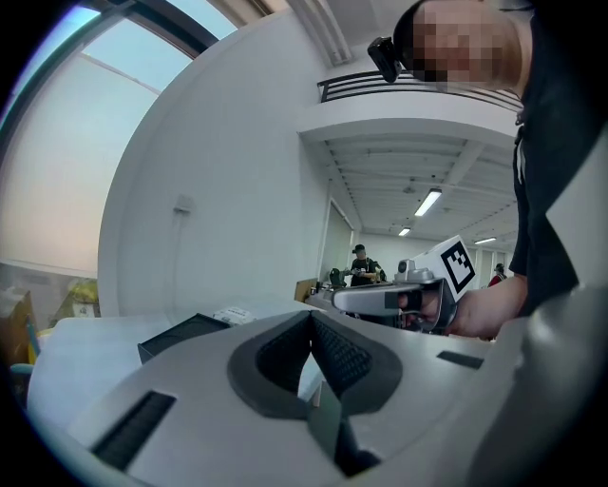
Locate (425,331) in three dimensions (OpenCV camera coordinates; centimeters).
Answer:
(14.8, 11.1, 12.9)

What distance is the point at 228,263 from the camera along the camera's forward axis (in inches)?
35.23

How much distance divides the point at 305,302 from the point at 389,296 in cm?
197.2

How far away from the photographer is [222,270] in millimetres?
859

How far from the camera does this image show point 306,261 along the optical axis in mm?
1969

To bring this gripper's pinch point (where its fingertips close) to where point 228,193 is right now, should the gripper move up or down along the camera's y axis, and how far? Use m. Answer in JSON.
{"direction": "up", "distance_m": 0.367}

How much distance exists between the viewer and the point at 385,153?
5.604 ft

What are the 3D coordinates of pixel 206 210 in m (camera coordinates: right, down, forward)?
(-0.569, -0.182, 0.721)

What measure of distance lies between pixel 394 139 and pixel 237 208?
200.0 centimetres

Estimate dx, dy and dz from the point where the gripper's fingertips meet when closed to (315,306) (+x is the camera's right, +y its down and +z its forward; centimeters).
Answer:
(13.5, 83.2, 175.1)

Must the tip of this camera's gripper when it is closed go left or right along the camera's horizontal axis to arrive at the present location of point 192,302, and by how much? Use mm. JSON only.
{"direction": "left", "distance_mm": 666}

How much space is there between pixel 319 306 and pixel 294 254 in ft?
2.676

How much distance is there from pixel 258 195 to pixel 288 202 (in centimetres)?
41.1

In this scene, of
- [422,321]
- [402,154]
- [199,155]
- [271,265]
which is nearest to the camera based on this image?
[422,321]

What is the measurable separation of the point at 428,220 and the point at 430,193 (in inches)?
92.34

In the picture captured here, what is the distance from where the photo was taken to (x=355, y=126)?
1.174 metres

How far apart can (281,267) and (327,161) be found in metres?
1.686

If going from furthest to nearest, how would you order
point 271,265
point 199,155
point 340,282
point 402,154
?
point 340,282
point 402,154
point 271,265
point 199,155

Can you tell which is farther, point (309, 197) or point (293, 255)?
point (309, 197)

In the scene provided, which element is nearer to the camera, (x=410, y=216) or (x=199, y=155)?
(x=199, y=155)

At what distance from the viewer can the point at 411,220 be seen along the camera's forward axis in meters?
3.830

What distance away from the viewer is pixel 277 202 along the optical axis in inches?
50.47

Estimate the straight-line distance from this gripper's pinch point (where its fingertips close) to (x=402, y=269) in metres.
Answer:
0.169

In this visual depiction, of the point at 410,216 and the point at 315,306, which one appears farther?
the point at 410,216

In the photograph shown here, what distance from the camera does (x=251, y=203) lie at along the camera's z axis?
3.321ft

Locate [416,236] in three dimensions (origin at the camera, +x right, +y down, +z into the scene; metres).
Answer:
(4.069, -0.215, 4.483)

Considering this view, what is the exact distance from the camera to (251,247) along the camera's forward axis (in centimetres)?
106.5
